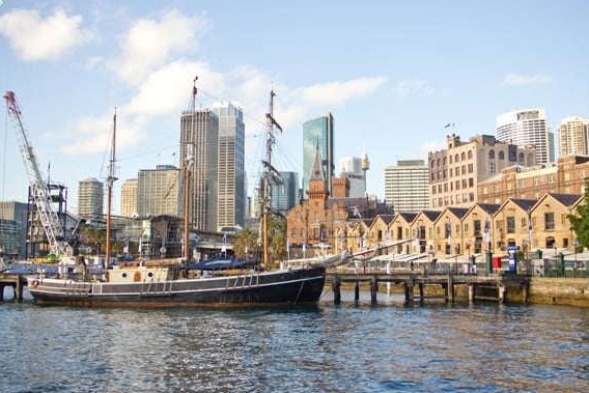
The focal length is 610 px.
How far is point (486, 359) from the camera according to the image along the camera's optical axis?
31288 mm

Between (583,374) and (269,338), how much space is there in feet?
67.1

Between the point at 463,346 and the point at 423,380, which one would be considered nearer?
the point at 423,380

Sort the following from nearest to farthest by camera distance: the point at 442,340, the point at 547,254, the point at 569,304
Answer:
the point at 442,340, the point at 569,304, the point at 547,254

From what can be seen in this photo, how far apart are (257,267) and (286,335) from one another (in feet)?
99.1

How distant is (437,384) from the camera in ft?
85.7

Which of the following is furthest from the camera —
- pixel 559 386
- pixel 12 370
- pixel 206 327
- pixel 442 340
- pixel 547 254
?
pixel 547 254

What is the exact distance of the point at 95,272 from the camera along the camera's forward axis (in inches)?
3172

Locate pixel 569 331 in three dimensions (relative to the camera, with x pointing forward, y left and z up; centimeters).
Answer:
(4023, -1845, -904)

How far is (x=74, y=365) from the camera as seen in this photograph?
1264 inches

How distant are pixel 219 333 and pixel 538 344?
2165cm

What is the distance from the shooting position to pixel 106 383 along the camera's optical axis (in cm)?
2771

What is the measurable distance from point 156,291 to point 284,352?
36057 mm

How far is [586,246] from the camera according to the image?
61.2 meters

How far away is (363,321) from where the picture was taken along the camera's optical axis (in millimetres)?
50171

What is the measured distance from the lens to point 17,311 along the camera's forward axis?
66441 millimetres

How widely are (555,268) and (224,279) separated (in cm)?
3598

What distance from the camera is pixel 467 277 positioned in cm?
6932

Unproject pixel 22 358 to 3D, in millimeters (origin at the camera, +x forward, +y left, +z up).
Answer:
(34636, 15147, -9020)

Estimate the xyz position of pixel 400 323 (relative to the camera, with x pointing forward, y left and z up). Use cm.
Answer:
(4853, -851, -1013)

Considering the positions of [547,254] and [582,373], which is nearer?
[582,373]

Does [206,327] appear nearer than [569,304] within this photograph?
Yes

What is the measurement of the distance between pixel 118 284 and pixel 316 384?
48.8 m
